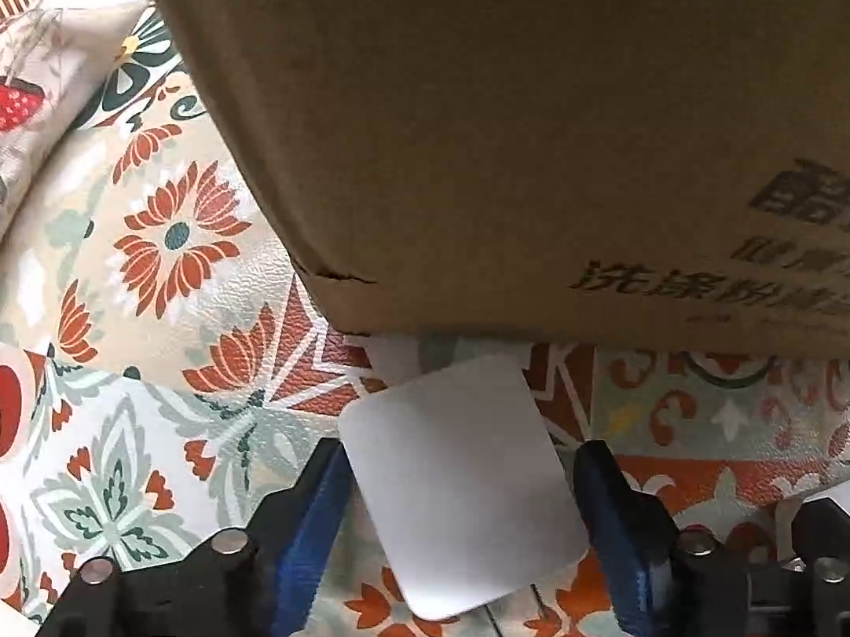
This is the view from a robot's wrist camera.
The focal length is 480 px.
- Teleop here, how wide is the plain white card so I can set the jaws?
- 4.3 cm.
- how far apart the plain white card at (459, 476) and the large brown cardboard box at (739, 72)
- 9.2 cm.
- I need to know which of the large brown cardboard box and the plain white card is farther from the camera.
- The plain white card.
